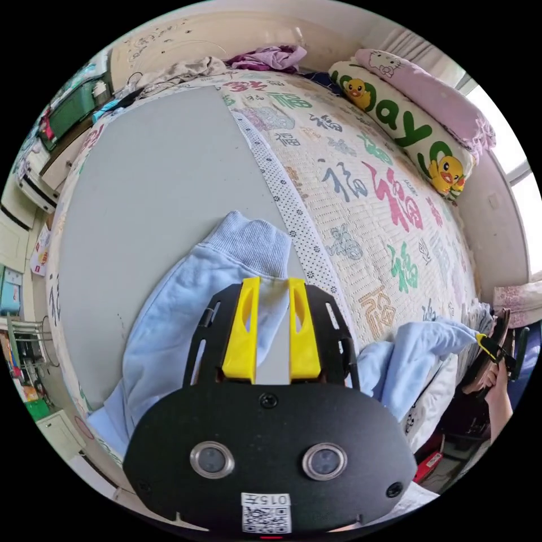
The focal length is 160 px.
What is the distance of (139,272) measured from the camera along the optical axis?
181mm

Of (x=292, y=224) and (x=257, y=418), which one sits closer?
(x=257, y=418)

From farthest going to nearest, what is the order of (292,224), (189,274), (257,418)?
1. (292,224)
2. (189,274)
3. (257,418)

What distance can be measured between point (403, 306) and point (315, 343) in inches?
13.21

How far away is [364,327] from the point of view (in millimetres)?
243

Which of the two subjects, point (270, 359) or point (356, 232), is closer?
point (270, 359)

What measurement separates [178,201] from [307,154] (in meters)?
0.30

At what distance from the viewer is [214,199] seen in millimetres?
227

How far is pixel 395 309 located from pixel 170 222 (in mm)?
441

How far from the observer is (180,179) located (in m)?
0.22

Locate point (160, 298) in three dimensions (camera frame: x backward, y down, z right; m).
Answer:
(-0.171, 0.028, -0.143)

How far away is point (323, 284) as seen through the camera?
0.785 ft

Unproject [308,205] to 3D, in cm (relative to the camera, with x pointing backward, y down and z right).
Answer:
(-26.7, -12.9, 6.4)

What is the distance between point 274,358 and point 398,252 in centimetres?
35.6

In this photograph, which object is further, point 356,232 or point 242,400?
point 356,232

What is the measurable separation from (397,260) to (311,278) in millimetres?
235

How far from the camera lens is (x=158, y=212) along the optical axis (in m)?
0.20

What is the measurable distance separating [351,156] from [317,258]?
0.37 m

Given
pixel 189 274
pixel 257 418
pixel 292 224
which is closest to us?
pixel 257 418

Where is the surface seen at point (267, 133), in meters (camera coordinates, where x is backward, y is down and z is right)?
(-0.296, -0.352, -0.013)

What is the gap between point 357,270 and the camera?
0.26m

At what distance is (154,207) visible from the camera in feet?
0.66

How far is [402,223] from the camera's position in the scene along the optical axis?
332 millimetres
